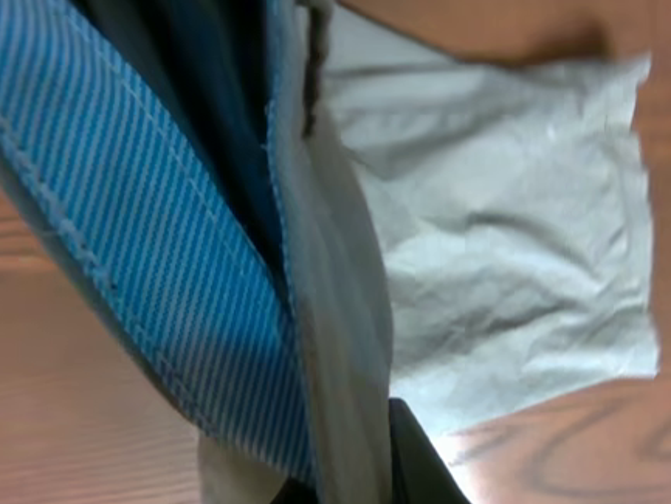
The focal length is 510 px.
How far does the spot at 78,487 lie from the point of view of this shot?
13.9 inches
How much distance lies between the spot at 490,0 and the spot at 78,487, point to point?
16.8 inches
Could you estimate how far the spot at 65,490 is from the camera?
13.9 inches
Tell me the distance from the viewpoint to the spot at 554,456.
14.5 inches
